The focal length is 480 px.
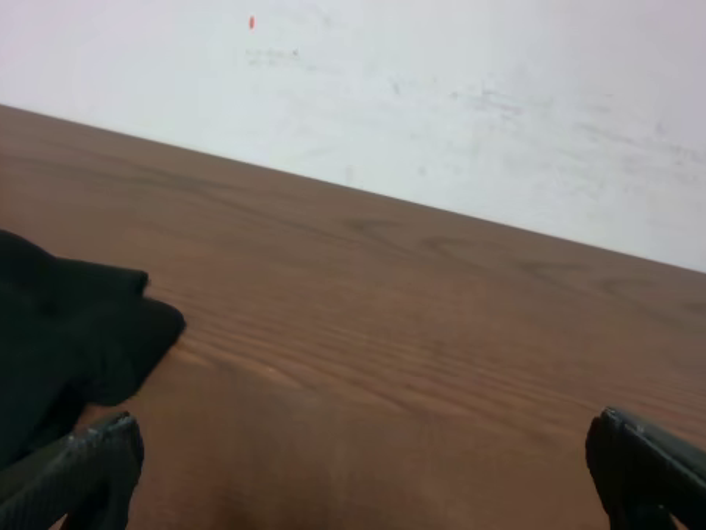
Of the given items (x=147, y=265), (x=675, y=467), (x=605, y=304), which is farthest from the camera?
(x=605, y=304)

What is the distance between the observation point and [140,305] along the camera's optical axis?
329 mm

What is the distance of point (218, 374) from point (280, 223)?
0.725 ft

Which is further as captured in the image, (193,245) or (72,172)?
(72,172)

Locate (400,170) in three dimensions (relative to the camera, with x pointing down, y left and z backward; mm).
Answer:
(-118, -60, -596)

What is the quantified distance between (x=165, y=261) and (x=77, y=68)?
34.3 centimetres

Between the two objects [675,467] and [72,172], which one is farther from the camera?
[72,172]

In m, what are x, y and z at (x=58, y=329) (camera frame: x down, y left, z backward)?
(0.036, 0.165, -0.270)

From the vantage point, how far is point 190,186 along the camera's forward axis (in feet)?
1.748

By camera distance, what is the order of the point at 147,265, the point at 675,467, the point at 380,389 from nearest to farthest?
the point at 675,467 < the point at 380,389 < the point at 147,265

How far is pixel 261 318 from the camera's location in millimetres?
372

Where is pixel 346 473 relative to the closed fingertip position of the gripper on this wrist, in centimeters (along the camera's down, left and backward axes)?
(8.5, 0.6, -17.8)

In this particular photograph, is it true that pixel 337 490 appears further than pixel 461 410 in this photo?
No

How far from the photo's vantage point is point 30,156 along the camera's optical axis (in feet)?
1.707

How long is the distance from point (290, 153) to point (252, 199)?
0.101 m

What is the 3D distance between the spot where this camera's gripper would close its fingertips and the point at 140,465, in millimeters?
46

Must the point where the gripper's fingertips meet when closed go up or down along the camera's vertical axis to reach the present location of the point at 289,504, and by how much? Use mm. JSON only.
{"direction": "down", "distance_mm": 92}

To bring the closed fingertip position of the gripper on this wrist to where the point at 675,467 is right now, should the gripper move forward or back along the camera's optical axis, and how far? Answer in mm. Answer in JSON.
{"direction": "back", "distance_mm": 27}

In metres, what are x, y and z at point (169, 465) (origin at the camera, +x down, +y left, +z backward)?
(0.108, 0.098, -0.257)

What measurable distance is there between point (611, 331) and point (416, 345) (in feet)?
0.692

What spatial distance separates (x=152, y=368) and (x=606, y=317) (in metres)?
0.417

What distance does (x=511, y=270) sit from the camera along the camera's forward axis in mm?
515

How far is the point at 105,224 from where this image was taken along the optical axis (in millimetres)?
439

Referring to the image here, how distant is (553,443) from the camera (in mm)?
320

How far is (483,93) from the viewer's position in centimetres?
53.7

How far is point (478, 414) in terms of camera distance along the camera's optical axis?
0.330m

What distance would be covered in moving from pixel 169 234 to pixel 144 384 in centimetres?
18.4
